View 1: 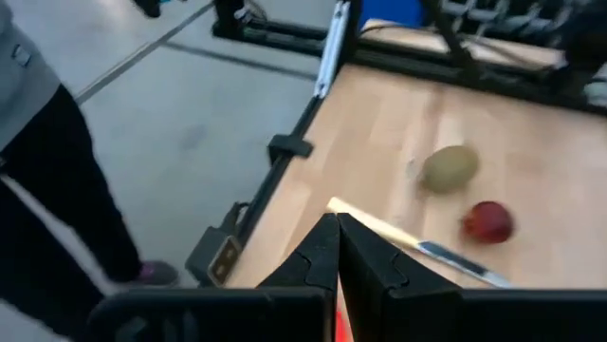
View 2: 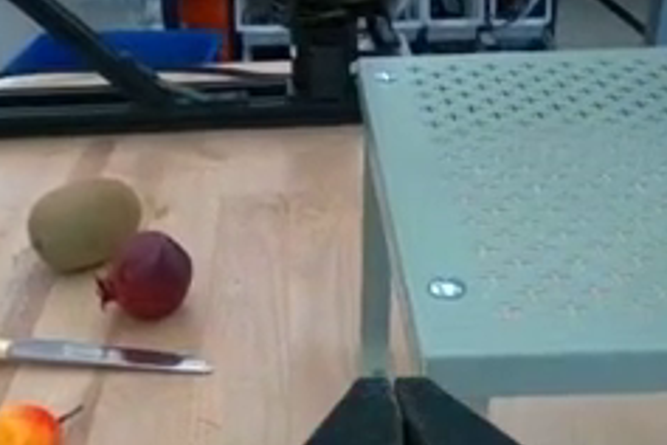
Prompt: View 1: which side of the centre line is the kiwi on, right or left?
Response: right

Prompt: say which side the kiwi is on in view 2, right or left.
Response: left

